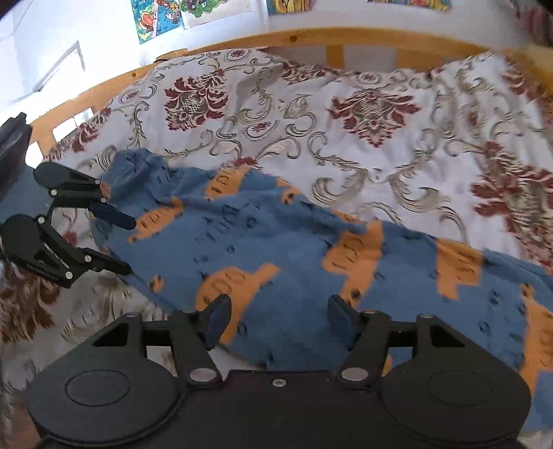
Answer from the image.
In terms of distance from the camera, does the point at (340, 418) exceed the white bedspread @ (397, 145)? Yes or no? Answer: no
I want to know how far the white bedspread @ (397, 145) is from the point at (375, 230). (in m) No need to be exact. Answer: about 0.20 m
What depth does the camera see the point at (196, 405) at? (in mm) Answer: about 45 mm
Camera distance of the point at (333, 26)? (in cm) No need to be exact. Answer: about 50 cm
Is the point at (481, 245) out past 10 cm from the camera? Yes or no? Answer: yes
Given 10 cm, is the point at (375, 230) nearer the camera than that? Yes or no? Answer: no
